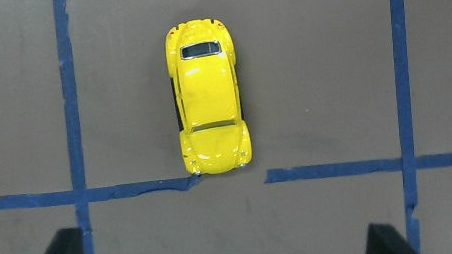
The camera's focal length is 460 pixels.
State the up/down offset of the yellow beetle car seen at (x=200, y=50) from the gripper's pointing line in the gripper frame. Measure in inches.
2.3 inches up

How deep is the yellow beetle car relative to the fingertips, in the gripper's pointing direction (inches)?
5.9 inches

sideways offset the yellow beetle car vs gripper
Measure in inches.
0.2 inches left

